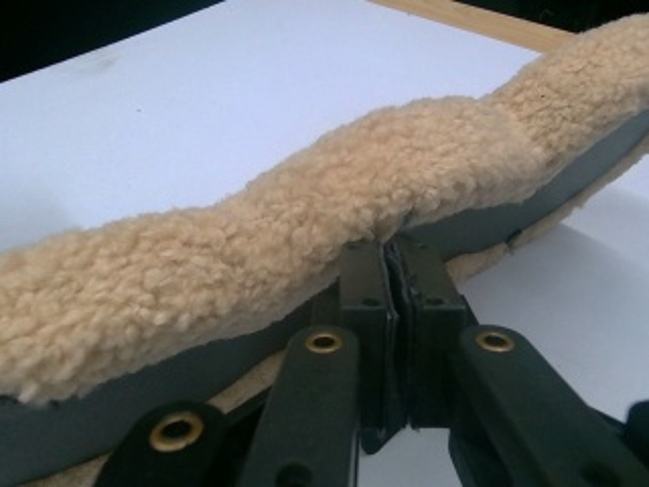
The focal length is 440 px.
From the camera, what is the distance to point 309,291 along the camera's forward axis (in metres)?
0.104

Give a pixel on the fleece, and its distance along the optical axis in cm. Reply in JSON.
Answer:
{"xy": [323, 224], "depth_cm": 9.9}

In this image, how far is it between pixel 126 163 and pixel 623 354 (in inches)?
12.19

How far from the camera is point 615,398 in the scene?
6.88 inches

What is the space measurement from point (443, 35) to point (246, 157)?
0.231 meters

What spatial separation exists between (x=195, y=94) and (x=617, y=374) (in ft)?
1.111

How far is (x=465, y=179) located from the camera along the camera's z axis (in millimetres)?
104

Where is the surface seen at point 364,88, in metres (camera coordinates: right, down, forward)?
(0.032, -0.122, 0.346)

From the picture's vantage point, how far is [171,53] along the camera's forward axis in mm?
413

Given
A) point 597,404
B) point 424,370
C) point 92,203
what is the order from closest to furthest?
point 424,370 → point 597,404 → point 92,203

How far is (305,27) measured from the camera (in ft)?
1.402

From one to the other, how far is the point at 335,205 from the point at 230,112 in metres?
0.265

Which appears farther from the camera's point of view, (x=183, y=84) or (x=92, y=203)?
(x=183, y=84)

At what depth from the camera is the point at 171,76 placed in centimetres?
38.3

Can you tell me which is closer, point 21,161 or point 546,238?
point 546,238

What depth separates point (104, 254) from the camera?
8.3cm

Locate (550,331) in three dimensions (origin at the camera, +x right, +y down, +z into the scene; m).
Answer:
(0.104, 0.040, 0.196)

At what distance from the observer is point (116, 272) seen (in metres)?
0.082
